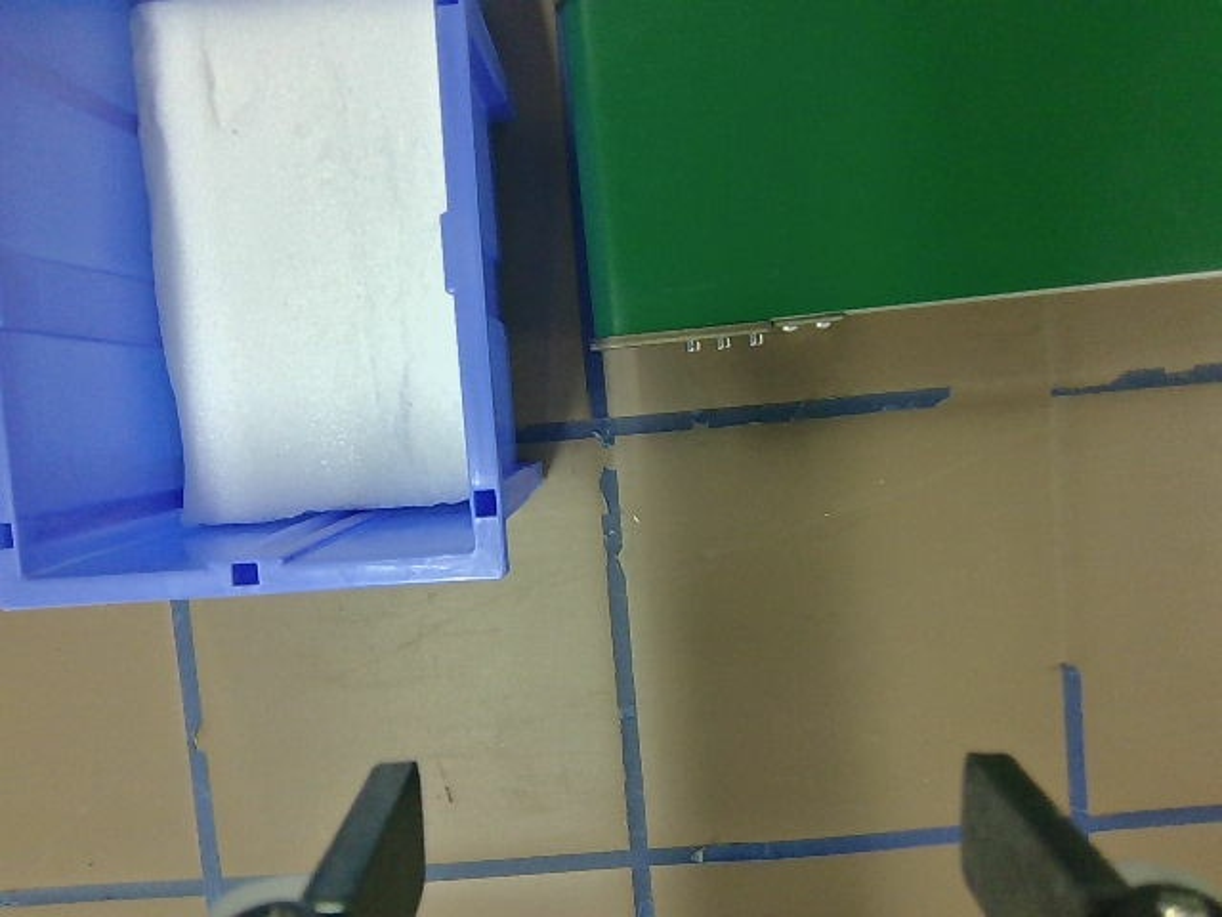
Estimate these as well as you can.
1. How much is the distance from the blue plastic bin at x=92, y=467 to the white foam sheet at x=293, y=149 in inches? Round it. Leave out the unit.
7
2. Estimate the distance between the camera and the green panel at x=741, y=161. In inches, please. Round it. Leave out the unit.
15
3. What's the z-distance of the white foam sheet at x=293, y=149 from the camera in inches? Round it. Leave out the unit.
17
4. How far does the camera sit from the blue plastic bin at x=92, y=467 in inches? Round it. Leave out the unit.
15
